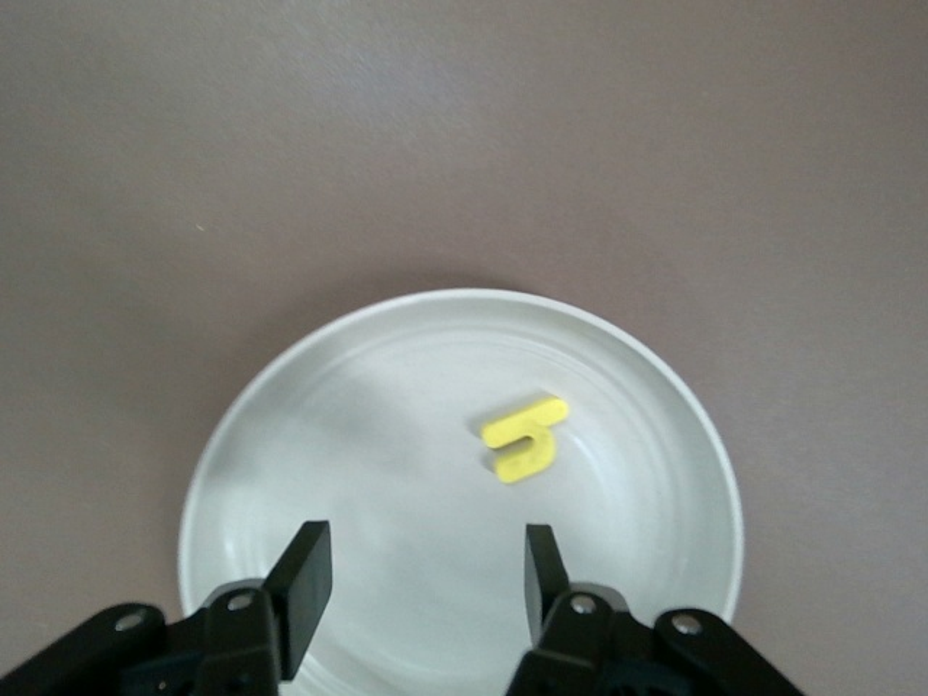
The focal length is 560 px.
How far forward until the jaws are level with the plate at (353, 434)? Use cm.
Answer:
4.8 centimeters along the approach axis.
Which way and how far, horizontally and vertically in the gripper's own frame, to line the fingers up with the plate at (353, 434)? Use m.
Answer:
The gripper should go 0.031 meters left and 0.023 meters up.
